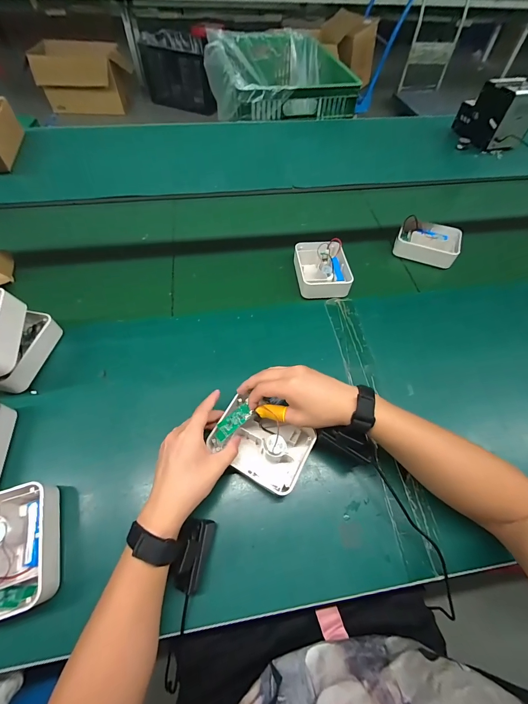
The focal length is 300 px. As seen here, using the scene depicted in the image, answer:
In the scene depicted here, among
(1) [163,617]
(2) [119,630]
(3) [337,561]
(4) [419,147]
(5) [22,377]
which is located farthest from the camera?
(4) [419,147]

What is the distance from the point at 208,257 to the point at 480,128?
952mm

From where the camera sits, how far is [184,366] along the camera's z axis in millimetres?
502

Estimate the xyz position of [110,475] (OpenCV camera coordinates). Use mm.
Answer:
(-222, 179, 429)

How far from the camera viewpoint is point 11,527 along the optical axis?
1.161 ft

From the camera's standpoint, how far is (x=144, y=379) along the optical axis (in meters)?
0.48

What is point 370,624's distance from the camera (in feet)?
1.40

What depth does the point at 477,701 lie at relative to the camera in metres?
0.23

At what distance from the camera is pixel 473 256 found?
626mm

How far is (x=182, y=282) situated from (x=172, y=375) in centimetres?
21.3

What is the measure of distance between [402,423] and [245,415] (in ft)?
0.66

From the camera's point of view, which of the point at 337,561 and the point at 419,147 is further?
the point at 419,147

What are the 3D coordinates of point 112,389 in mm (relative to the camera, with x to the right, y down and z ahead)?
(-241, 60, 472)

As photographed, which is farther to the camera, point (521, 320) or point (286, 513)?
point (521, 320)

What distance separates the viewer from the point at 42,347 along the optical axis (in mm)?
476

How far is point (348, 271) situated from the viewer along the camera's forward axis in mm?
591

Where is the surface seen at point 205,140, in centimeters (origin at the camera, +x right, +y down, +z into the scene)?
(-15.9, -57.8, 81.3)

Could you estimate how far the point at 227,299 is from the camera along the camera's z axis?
23.03 inches

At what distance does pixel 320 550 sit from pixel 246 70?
1868mm

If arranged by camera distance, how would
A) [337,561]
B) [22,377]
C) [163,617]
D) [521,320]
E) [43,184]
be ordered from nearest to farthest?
1. [163,617]
2. [337,561]
3. [22,377]
4. [521,320]
5. [43,184]

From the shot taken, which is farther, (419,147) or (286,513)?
(419,147)

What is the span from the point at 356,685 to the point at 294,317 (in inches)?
18.66

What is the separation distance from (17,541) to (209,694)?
1.007 feet
